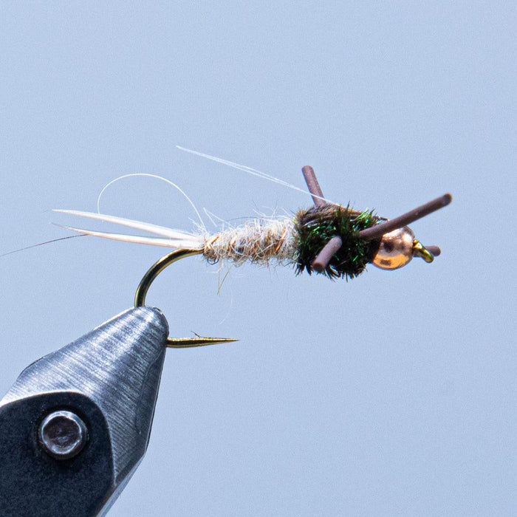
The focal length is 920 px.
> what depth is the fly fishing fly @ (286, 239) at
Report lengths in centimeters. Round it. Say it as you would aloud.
Six centimetres.
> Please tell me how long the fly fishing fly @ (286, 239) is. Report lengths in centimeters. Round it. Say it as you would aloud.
Two centimetres.
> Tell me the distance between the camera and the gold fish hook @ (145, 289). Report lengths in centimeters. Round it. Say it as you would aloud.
Five centimetres.
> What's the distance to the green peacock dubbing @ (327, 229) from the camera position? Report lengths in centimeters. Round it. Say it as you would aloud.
Six centimetres.
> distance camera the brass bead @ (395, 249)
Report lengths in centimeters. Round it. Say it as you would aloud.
Six centimetres.
